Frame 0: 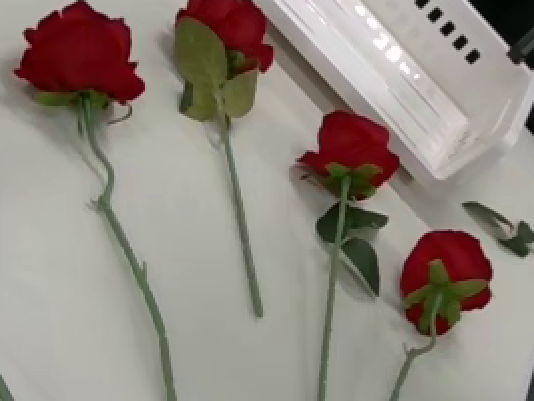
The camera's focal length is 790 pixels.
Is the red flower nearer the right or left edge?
left
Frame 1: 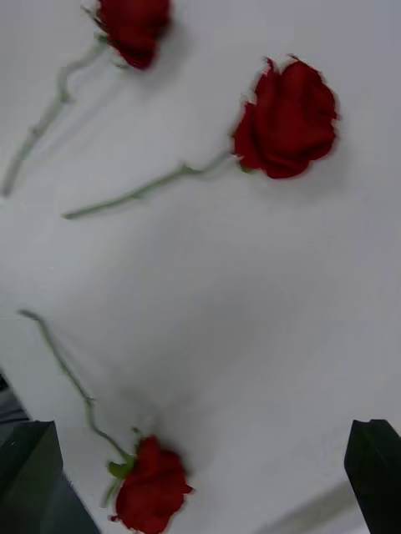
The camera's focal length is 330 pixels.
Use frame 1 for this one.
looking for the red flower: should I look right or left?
right
